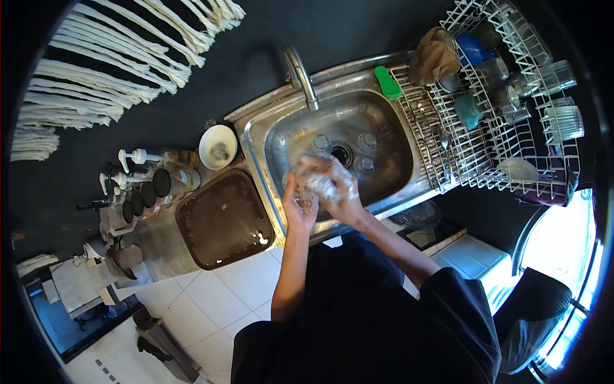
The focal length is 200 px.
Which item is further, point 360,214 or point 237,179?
point 237,179

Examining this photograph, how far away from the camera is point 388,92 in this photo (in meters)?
0.517

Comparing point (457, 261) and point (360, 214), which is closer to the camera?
point (360, 214)

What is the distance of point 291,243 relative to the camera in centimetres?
39.8

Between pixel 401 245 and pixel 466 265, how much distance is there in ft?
2.245

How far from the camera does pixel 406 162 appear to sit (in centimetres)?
64.3

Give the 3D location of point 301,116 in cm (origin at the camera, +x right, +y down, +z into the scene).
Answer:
(-2.6, -28.3, 66.6)

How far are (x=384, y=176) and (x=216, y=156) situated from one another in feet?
2.022

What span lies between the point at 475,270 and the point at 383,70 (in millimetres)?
892

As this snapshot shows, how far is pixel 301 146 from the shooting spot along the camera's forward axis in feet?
2.379

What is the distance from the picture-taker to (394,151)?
0.666 m

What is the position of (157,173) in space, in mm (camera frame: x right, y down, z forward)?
(-492, -71, 496)

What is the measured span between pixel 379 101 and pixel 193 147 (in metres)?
0.705

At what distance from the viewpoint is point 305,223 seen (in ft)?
1.337

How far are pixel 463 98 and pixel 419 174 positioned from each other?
0.333 m

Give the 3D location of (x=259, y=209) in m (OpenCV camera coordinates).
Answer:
(-0.167, 0.048, 0.645)

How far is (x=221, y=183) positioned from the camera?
2.167 ft

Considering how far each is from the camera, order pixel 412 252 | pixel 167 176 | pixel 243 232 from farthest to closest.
pixel 243 232 → pixel 167 176 → pixel 412 252

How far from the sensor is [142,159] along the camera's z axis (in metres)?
0.403

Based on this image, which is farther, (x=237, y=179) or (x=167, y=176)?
(x=237, y=179)

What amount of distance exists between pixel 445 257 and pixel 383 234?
0.765m

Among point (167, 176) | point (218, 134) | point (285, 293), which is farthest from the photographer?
point (218, 134)

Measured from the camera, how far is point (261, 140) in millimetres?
624
